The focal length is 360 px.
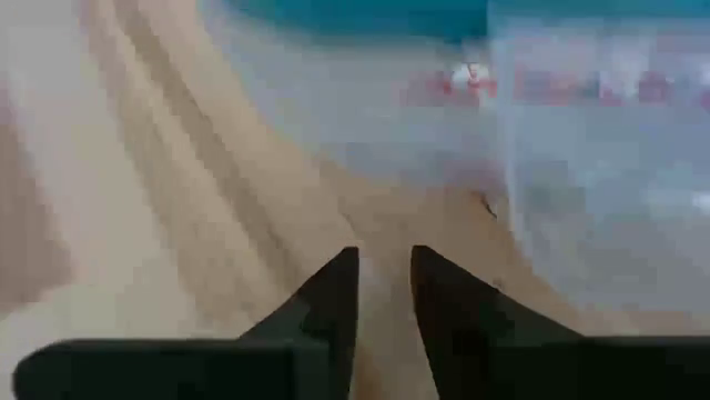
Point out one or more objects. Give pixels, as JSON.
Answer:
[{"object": "clear tub", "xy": [600, 145]}]

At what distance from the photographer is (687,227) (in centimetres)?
11.7

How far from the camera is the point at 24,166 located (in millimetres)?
136

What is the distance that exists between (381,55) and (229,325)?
0.365 feet

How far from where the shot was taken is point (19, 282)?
12.4cm

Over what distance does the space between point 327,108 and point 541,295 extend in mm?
96

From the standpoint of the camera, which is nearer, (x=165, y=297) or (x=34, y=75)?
(x=165, y=297)

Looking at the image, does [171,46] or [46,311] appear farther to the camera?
[171,46]

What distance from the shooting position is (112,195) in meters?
0.132

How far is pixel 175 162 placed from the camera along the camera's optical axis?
0.441 feet

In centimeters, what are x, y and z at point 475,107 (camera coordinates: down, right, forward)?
(-3.4, 4.4, 13.0)

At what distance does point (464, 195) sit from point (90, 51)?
0.529 ft

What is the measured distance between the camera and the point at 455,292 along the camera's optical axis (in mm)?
74

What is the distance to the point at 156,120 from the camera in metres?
0.139

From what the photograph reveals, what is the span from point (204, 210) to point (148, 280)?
0.030m

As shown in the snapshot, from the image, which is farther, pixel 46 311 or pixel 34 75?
pixel 34 75

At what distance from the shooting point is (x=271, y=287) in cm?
12.0

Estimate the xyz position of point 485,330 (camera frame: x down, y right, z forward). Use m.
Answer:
(0.022, 0.022, 0.060)
